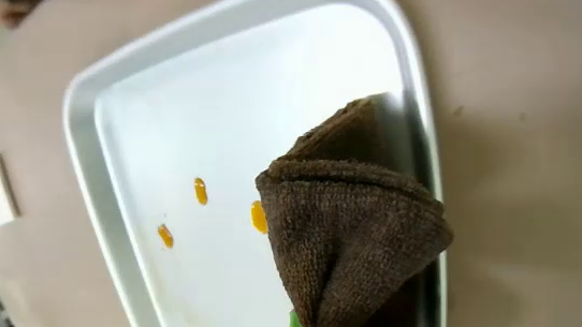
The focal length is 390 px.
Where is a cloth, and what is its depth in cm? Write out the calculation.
Pixel: (352, 235)
Edges: (280, 275), (447, 225)
Size in the image = √((447 - 280)² + (275 - 225)²) = 174 px
Physical size ≈ 5.5 cm
Depth = focal length × physical size / size in the image = 390 × 5.5 / 174 = 12.3 cm
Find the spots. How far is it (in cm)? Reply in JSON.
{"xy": [199, 191], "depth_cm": 28.5}
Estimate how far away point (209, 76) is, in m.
0.240
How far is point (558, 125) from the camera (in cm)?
13.4
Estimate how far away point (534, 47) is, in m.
0.126
